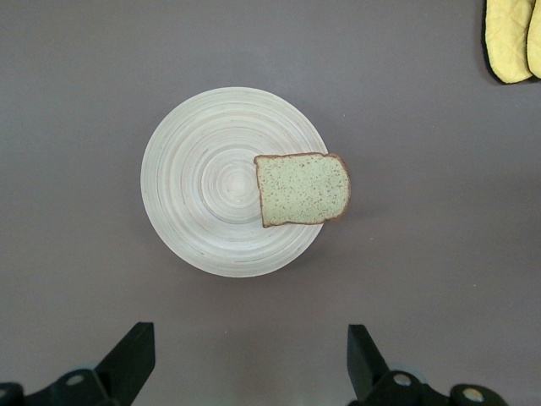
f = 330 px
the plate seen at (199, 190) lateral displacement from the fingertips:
111mm to the left
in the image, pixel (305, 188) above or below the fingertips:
above
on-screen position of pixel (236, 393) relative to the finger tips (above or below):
below
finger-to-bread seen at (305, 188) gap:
351mm
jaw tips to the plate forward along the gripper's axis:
380mm
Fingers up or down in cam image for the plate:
up
